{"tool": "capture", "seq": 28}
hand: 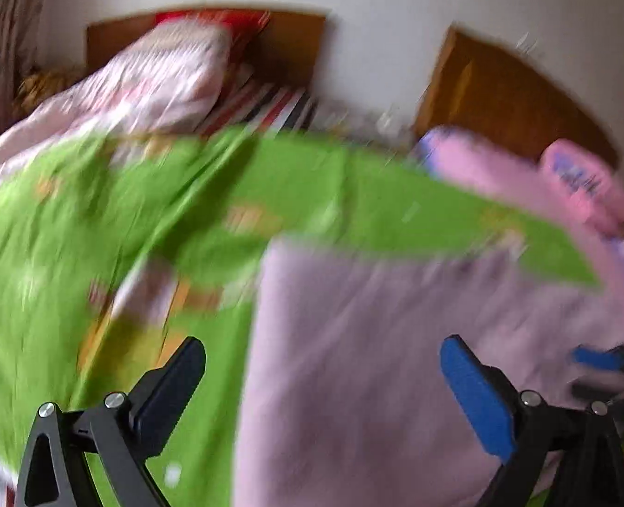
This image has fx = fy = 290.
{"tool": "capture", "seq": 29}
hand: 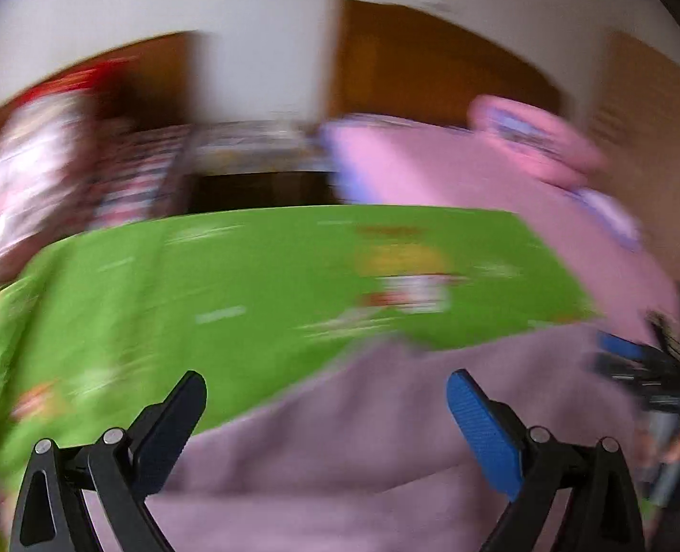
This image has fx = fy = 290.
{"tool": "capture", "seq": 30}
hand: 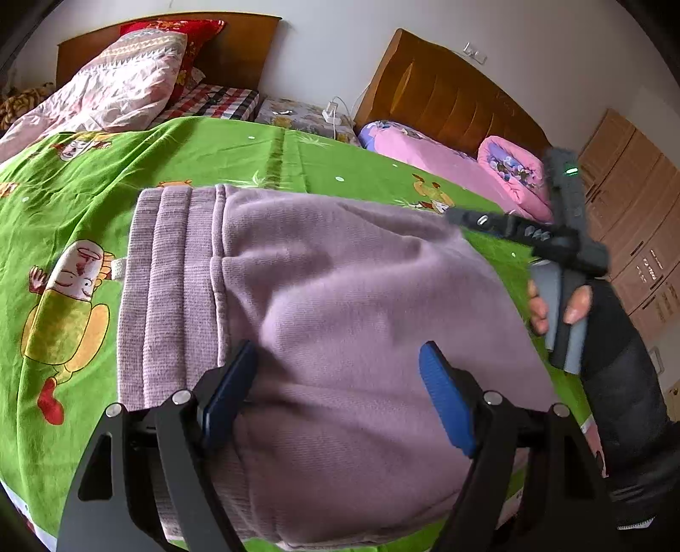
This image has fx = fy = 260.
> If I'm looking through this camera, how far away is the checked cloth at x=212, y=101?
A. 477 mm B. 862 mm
B
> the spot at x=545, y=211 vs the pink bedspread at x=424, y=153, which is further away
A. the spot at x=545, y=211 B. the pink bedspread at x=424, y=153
A
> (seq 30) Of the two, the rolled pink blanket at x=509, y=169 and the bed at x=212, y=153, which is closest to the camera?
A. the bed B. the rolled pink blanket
A
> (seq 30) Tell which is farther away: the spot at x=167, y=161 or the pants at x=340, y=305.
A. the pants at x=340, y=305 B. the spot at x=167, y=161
B
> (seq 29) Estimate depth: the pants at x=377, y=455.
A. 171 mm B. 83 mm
A
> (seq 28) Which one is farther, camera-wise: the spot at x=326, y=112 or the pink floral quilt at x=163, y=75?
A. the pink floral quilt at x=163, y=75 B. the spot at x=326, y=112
B
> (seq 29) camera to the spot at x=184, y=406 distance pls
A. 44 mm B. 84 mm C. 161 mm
B
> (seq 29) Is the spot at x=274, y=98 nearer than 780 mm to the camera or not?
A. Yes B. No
B
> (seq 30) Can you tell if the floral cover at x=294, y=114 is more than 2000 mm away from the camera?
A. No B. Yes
A
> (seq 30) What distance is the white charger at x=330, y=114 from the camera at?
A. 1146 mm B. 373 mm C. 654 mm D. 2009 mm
A
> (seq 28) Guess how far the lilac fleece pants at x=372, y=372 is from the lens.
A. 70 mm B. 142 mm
B
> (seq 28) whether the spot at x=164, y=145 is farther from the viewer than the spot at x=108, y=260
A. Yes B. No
A
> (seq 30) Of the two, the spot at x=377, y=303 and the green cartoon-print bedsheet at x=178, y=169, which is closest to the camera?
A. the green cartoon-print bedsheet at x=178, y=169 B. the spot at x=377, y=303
B
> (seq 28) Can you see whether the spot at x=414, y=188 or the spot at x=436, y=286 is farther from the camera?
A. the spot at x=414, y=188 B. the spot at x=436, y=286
A
